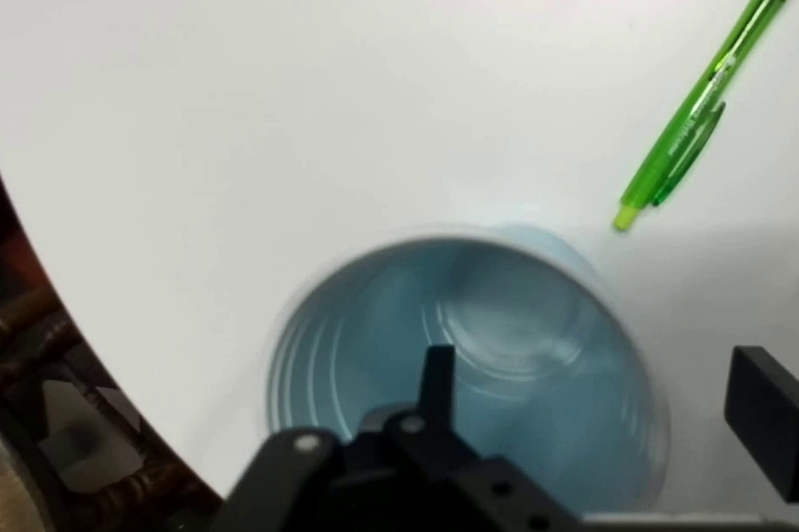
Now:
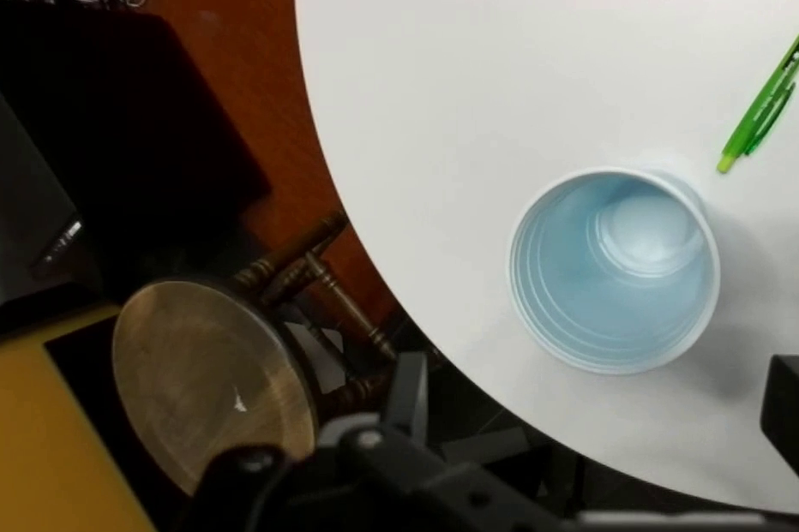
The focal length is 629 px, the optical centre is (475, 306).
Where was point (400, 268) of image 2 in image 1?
[135, 360]
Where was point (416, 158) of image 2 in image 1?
[153, 190]
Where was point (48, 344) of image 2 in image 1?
out of view
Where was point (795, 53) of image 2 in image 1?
[728, 58]
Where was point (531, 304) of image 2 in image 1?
hidden
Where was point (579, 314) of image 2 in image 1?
hidden
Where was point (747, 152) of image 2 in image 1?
[656, 202]
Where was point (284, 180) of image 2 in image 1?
hidden
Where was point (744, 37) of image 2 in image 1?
[653, 29]
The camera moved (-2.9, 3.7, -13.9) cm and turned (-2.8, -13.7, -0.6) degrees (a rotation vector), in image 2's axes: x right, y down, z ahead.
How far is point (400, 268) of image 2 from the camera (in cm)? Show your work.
Match in image 1: (135, 360)
Lens distortion: small
With the camera's turn undone = (135, 360) rotated by (2.8, 13.7, 0.6) degrees = (310, 323)
Disparity in x = 310 − 400 = -90 px
Pixels from centre = 310 − 475 = -165 px
Depth = (focal length × move right − pixels from centre × move ahead) ÷ disparity = (629 × (-2.9) − (-165) × (-13.9)) ÷ (-90) = (-1824.1 − 2293.5) ÷ (-90) = -4117.6 ÷ (-90) = 45.8 cm
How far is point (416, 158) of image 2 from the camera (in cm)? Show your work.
Match in image 1: (153, 190)
Lens distortion: small
With the camera's turn undone = (153, 190) rotated by (2.8, 13.7, 0.6) degrees = (324, 167)
Disparity in x = 324 − 416 = -92 px
Pixels from centre = 324 − 475 = -151 px
Depth = (focal length × move right − pixels from centre × move ahead) ÷ disparity = (629 × (-2.9) − (-151) × (-13.9)) ÷ (-92) = (-1824.1 − 2098.9) ÷ (-92) = -3923 ÷ (-92) = 42.6 cm
